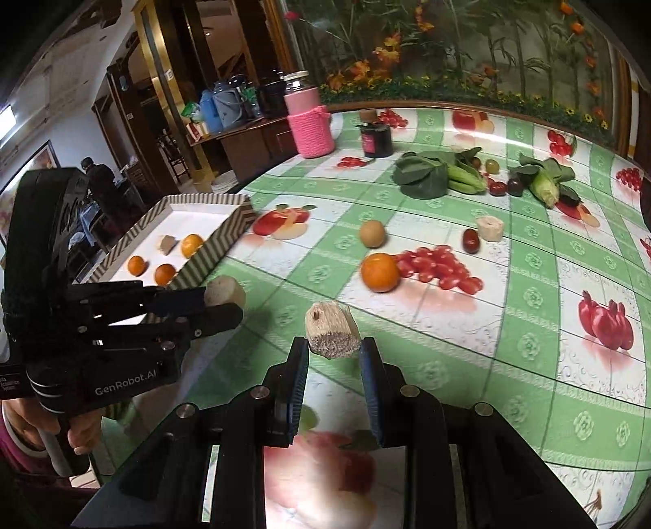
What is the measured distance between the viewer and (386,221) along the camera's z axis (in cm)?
26.8

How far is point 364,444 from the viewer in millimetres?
125

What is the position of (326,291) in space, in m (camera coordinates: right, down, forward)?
(-0.005, 0.010, 0.217)

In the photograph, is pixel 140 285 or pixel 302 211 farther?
pixel 302 211

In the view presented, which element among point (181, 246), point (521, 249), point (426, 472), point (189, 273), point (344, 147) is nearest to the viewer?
point (426, 472)

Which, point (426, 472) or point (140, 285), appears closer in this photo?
point (426, 472)

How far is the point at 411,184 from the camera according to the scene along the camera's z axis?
0.301m

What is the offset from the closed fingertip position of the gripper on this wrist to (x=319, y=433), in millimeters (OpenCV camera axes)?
(-9, 59, 6)

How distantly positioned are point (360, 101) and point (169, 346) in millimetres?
1350

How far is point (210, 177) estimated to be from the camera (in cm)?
190.4

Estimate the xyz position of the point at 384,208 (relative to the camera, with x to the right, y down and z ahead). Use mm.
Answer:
(63, -86, 287)

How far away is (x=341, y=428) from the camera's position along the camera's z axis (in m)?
0.135

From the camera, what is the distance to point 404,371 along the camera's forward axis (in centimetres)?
15.5

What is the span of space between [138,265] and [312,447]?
335 mm

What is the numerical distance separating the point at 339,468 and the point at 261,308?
14.9 centimetres

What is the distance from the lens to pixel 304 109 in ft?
1.280

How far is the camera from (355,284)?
0.215 metres

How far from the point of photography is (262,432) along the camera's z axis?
0.064 m

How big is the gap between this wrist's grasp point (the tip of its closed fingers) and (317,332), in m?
0.025

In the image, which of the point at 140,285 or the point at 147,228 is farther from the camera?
the point at 147,228

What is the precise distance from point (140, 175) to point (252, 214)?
12.999 feet

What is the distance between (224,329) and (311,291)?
0.090m

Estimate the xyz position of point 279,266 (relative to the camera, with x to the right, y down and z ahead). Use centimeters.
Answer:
(-5.4, -1.4, 25.3)

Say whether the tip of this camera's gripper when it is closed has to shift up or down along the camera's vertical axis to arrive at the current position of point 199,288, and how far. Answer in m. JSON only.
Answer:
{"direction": "up", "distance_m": 0.030}

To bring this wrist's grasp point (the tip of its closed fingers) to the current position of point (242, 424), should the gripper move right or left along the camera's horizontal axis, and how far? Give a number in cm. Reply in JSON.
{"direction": "left", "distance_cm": 2.7}

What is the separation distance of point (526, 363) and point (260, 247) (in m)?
0.287

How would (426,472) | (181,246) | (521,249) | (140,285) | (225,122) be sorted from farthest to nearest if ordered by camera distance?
1. (225,122)
2. (181,246)
3. (521,249)
4. (140,285)
5. (426,472)
